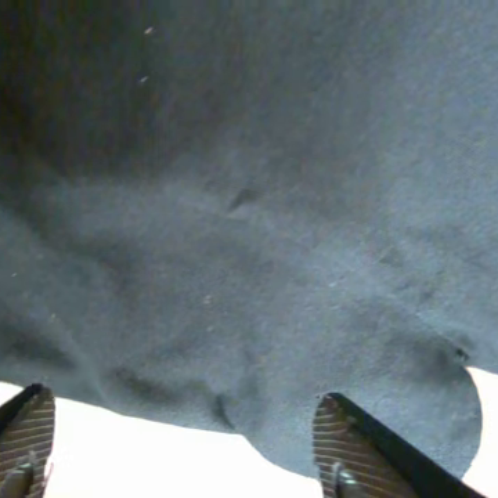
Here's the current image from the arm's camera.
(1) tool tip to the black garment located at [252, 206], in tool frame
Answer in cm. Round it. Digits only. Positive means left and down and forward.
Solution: [-2, -3, +5]
